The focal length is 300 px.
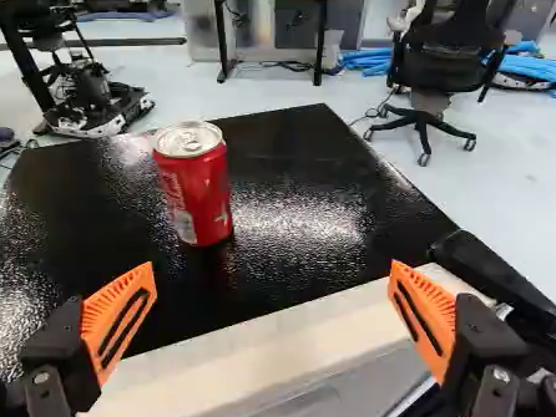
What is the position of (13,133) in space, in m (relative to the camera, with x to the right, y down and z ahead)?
(-1.760, -0.498, 1.889)

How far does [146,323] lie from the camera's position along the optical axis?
0.743ft

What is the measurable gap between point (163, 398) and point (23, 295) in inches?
6.13

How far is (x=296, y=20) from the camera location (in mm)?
2675

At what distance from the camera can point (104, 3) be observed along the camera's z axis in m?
4.231

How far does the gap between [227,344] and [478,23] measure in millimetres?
1811

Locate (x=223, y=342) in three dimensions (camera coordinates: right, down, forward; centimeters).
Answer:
(-3.9, 9.7, 21.5)

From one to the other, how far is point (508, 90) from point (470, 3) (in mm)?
1699

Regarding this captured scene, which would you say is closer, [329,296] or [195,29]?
[329,296]

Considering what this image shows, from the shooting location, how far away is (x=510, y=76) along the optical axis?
2634 millimetres

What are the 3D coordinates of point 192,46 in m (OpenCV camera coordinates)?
(-0.865, -1.644, 2.958)

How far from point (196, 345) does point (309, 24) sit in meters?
3.072

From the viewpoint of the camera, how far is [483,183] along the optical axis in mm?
1659

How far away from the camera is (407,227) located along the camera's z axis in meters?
0.303

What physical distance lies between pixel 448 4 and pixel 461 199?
0.964 metres

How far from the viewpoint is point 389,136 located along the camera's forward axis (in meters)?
2.011

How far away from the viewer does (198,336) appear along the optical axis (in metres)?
0.218

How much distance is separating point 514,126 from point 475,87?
2.394 feet

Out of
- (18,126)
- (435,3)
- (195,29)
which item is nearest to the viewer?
(435,3)

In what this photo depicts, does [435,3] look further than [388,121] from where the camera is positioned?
No

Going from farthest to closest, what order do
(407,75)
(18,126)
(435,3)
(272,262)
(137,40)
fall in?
(137,40) > (18,126) > (407,75) > (435,3) > (272,262)

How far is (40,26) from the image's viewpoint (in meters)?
2.123

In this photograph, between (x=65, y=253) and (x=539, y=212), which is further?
(x=539, y=212)
